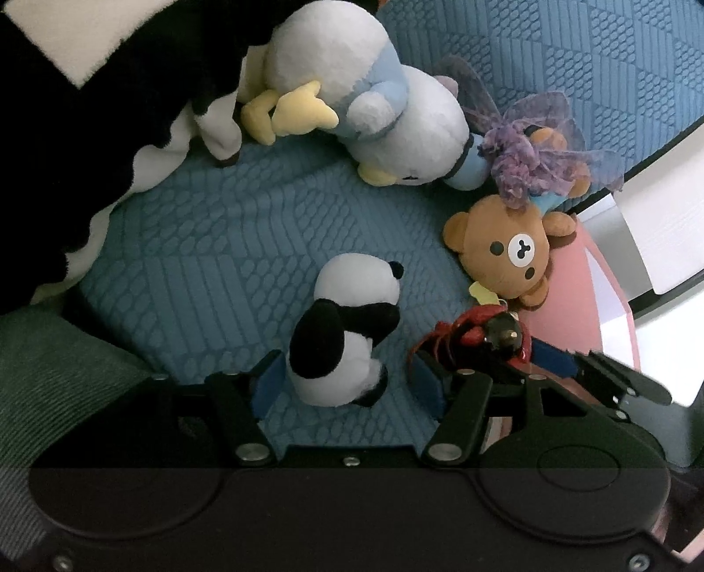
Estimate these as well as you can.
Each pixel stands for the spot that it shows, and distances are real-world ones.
* **the spot at <222, 188> → the spot at <324, 441> length:** 7.7 inches.
* **blue quilted mat position in the image:** <211, 264>
